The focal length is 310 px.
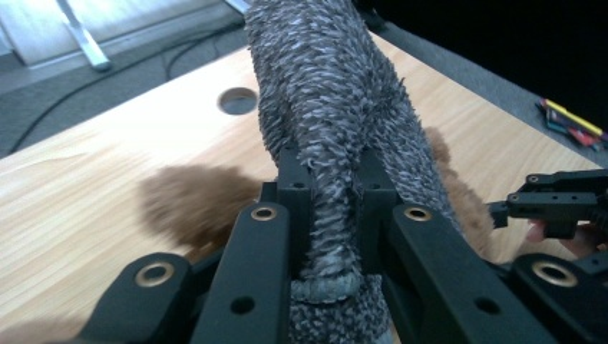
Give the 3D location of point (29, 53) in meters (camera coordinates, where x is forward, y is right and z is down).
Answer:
(1.391, -1.236, -0.534)

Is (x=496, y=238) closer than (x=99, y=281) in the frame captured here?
No

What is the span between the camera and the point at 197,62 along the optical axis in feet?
4.655

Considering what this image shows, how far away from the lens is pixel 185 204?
0.302 metres

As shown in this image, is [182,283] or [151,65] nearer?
[182,283]

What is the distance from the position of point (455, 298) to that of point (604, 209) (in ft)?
0.740

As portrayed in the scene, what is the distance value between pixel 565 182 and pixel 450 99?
0.678 feet

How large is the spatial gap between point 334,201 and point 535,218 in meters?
0.217

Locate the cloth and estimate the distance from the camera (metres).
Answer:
(337, 135), 0.097 metres

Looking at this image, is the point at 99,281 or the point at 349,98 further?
the point at 99,281

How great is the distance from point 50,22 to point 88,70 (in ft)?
1.520

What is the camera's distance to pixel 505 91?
1.340 metres

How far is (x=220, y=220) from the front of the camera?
0.294 metres

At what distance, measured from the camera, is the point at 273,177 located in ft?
1.064

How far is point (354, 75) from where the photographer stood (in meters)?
0.109

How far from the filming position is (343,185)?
92 mm

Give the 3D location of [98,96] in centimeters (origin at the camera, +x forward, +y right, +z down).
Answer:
(126.5, -84.3, -31.0)

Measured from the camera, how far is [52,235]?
278 millimetres
